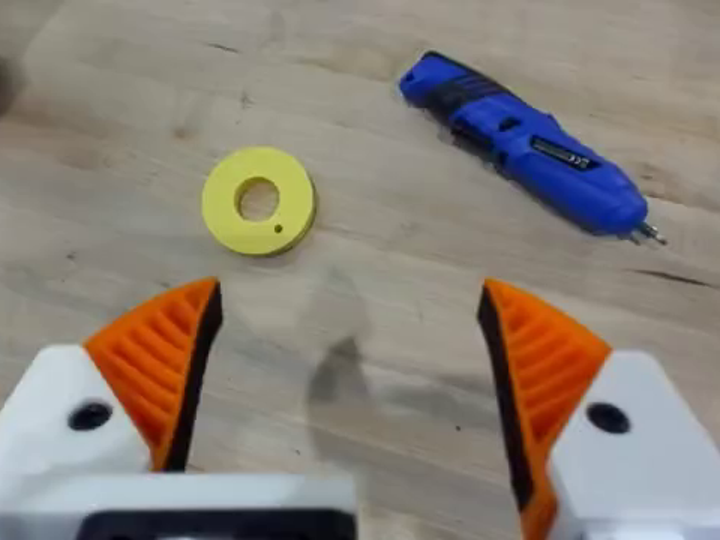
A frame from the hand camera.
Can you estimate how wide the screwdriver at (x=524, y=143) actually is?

5.0cm.

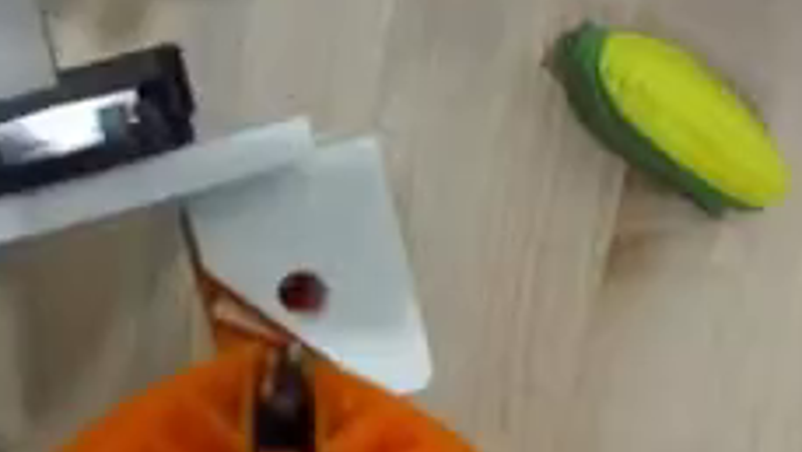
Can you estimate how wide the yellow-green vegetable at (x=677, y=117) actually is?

4.0cm.

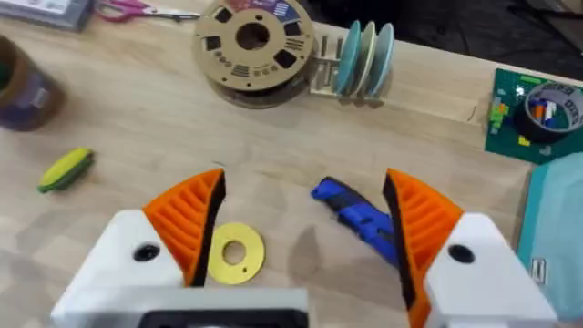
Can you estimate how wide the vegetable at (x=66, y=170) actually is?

4.0cm.

